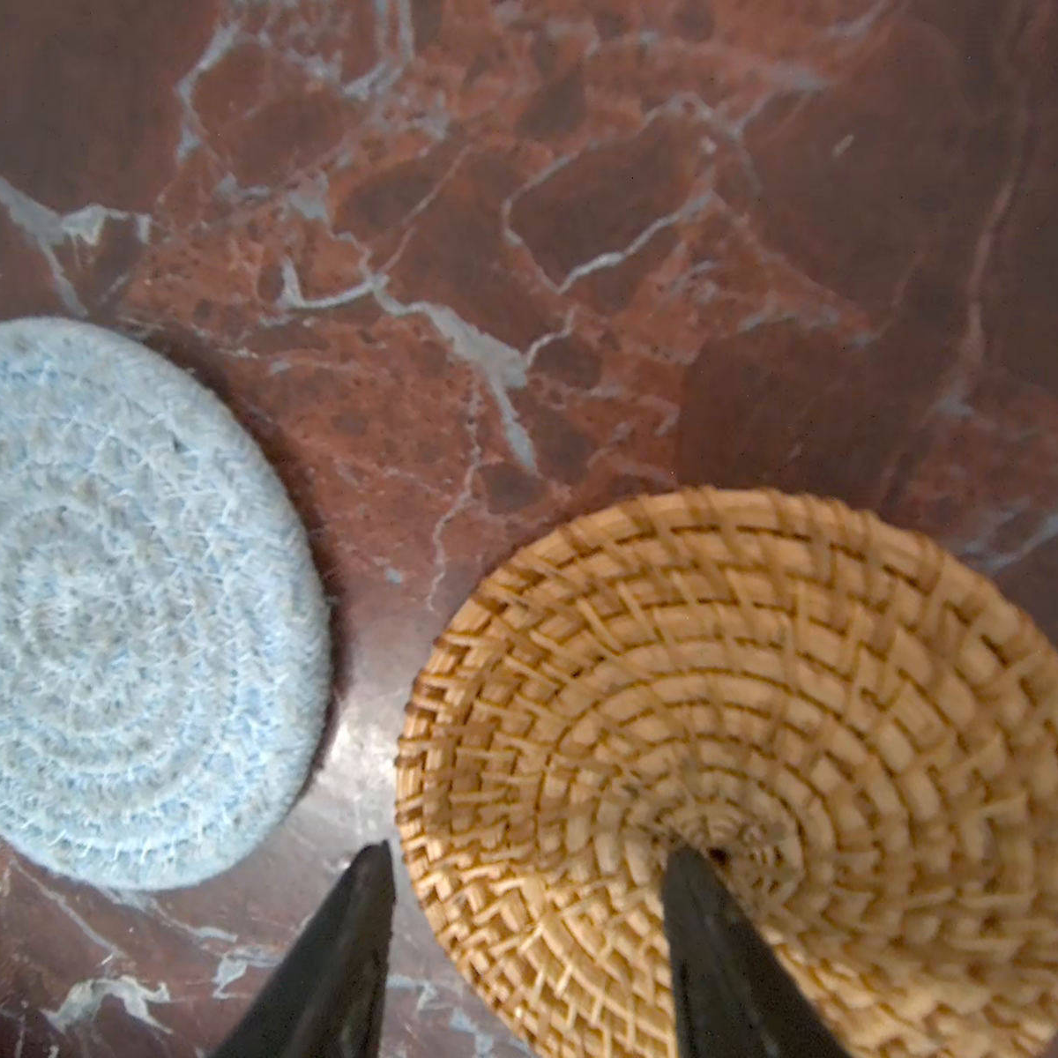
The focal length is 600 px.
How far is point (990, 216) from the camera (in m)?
0.075
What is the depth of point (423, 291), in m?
0.094
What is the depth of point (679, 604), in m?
0.088
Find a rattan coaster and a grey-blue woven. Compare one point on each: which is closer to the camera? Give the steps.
Rattan coaster: pixel (738, 674), depth ≈ 8.8 cm
Grey-blue woven: pixel (97, 578), depth ≈ 11.2 cm
Compare the depths: 8.8 < 11.2
Closer to the camera: rattan coaster
